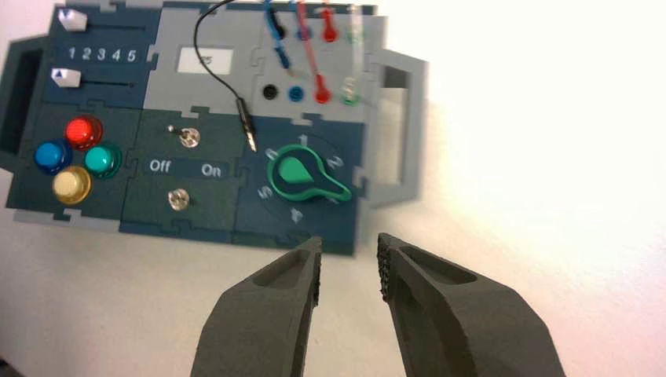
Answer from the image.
1. Depth reading at the surface at x=58, y=21? No need to be exact. Reply in plain English.
The distance between the lens and the surface at x=58, y=21 is 314 mm.
2. Where along the depth axis is the green knob at x=303, y=175, counting from the camera? No need to be exact. Reply in plain English.
The distance from the camera to the green knob at x=303, y=175 is 249 mm.
3. please estimate depth for the surface at x=498, y=217
No need to be exact. Reply in plain English.
The distance from the camera to the surface at x=498, y=217 is 279 mm.
4. How far does the surface at x=162, y=16 lie from the point of view of this shot? No need to be exact. Reply in plain English.
The camera depth at the surface at x=162, y=16 is 306 mm.
5. Tell me how far into the scene the surface at x=214, y=126 sits, measured from the camera. No need to be exact. Reply in plain English.
The distance from the camera to the surface at x=214, y=126 comes out to 284 mm.
6. If you measured straight from the surface at x=58, y=21 to the surface at x=162, y=16 with a ruler, what would you get? No need to be exact. Reply in plain English.
The surface at x=162, y=16 lies at a distance from the surface at x=58, y=21 of about 103 mm.
7. How far apart, point to point, are the surface at x=214, y=126 and the green knob at x=303, y=175? No need to be exact. Reply in plain English.
The surface at x=214, y=126 and the green knob at x=303, y=175 sit about 97 mm from each other.
8. depth from camera for the surface at x=499, y=22
No need to be exact. Reply in plain English.
Seen from the camera, the surface at x=499, y=22 lies at a depth of 304 mm.
